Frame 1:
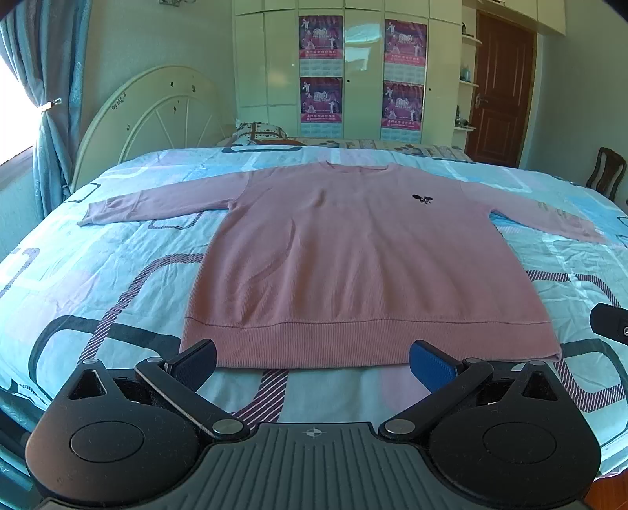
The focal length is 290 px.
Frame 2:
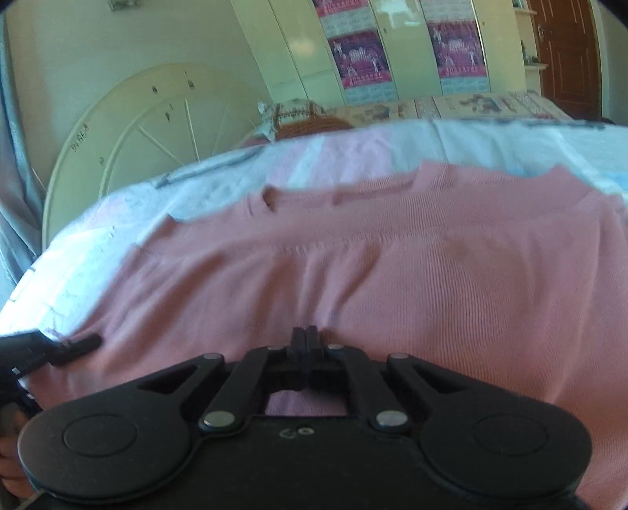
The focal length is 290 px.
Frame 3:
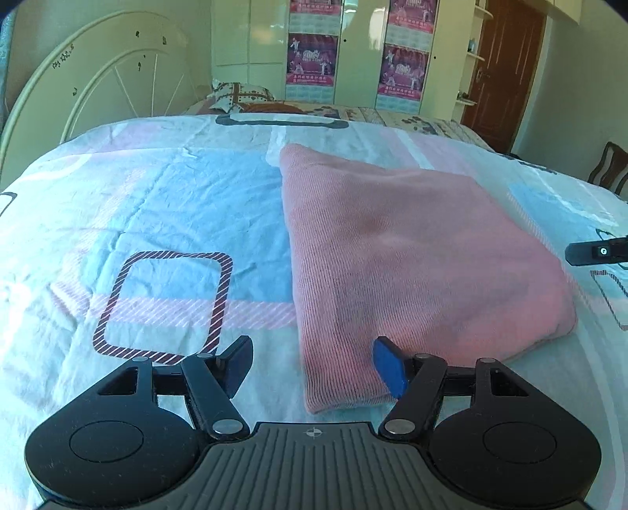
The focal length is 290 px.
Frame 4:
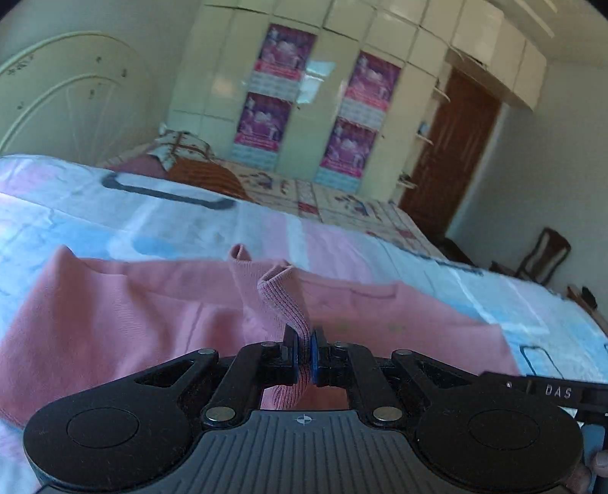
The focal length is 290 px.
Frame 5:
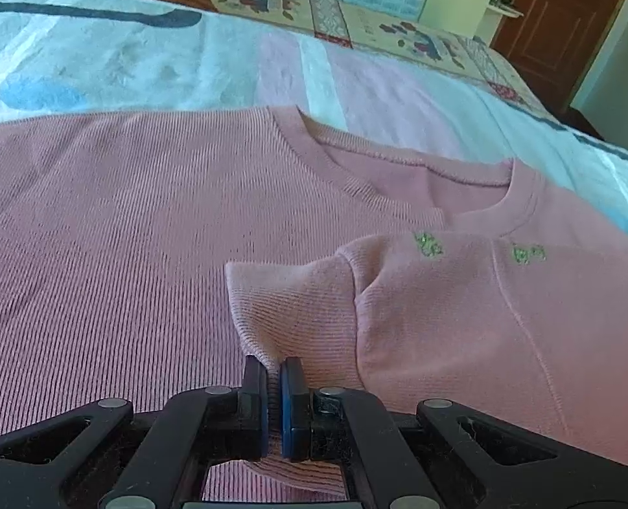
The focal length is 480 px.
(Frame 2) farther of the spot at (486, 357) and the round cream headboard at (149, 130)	the round cream headboard at (149, 130)
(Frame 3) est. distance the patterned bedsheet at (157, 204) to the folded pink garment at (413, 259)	26 cm
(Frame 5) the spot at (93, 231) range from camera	19 cm
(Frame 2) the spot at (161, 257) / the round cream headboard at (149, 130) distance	114 cm
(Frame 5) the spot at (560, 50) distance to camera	282 cm
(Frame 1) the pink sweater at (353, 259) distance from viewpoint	40 cm
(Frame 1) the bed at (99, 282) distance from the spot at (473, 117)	359 cm
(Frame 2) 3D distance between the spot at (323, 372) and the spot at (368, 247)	10 cm
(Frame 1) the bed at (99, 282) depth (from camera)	36 cm
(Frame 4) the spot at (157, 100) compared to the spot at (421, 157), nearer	the spot at (157, 100)
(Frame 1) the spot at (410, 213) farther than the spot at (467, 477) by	47 cm
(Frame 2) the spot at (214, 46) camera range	145 cm
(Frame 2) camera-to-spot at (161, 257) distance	28 cm
